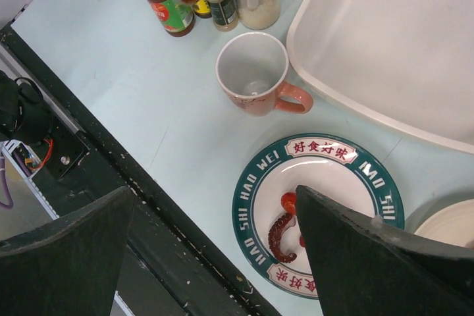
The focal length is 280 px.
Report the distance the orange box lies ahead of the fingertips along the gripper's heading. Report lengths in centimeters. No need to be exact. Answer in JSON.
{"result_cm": null}
